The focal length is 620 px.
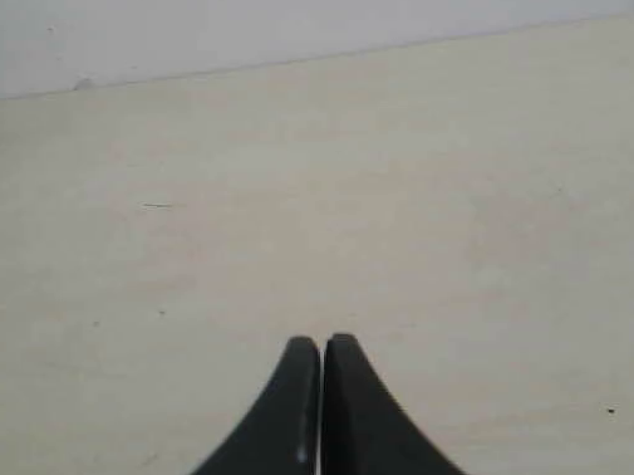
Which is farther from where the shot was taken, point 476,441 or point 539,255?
point 539,255

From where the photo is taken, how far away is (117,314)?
0.386 m

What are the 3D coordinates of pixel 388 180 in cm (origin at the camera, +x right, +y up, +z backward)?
(5.4, 4.3, -46.1)

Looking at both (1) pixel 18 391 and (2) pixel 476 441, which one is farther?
(1) pixel 18 391

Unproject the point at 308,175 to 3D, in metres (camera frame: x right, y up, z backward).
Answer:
(-0.007, 0.049, -0.481)

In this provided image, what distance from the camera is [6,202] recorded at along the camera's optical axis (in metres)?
0.503

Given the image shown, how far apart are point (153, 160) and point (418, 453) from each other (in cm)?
48.2

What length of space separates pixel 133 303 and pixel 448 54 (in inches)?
16.01

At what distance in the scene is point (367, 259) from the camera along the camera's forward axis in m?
0.396

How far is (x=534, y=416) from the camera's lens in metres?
0.295

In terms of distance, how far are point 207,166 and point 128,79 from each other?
210mm

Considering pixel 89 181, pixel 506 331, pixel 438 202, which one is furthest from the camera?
pixel 89 181

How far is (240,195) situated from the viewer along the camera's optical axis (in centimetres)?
47.1

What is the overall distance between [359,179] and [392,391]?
0.638 feet

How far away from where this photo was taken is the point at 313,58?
65.1cm

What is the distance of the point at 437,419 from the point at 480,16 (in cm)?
47.2

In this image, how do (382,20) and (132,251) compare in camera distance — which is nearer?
(132,251)

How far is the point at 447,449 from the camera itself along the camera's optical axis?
11.33 inches

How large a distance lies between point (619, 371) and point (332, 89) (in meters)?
0.377

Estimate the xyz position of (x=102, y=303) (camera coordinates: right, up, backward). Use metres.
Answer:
(-0.135, -0.041, -0.396)

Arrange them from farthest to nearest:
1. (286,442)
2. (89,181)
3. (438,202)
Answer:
(89,181) → (438,202) → (286,442)

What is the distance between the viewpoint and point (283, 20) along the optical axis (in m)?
0.623

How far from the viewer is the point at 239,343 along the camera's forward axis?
0.355 metres
